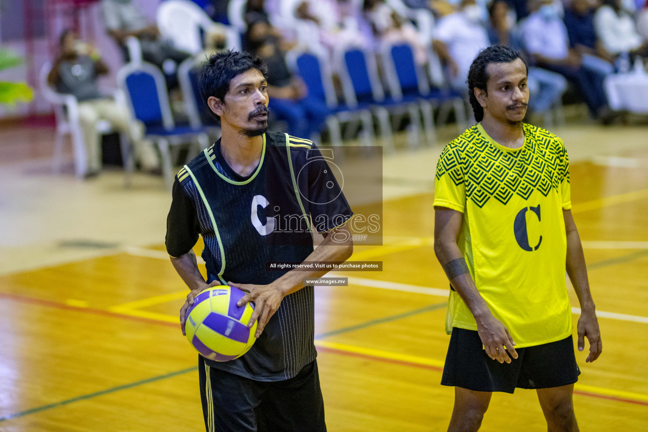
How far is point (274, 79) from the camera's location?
407 inches

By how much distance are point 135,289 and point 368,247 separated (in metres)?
2.09

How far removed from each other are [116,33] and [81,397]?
804 centimetres

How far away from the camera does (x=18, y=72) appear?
1581cm

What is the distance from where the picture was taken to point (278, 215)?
2740 mm

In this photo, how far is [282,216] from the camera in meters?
2.74

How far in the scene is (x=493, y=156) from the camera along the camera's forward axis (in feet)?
9.12

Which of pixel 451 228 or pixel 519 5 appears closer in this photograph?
pixel 451 228

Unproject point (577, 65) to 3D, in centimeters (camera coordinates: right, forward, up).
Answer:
(414, 1370, 245)

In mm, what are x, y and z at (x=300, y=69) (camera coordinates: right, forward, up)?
(-303, 10875, 1893)

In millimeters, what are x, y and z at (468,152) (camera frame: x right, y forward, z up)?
(477, 2781, 209)

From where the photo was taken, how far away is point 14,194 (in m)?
10.1

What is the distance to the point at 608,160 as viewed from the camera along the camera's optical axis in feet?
34.8

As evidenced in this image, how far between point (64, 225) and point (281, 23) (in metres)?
5.78

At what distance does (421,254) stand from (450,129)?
6.86 metres

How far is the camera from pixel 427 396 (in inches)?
159

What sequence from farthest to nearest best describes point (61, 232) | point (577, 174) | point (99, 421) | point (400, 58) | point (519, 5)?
1. point (519, 5)
2. point (400, 58)
3. point (577, 174)
4. point (61, 232)
5. point (99, 421)

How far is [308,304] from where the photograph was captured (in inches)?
111

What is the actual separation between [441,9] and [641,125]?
12.4 ft

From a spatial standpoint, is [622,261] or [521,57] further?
[622,261]

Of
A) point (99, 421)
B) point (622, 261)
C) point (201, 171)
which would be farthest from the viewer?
point (622, 261)

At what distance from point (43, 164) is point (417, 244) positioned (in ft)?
23.0
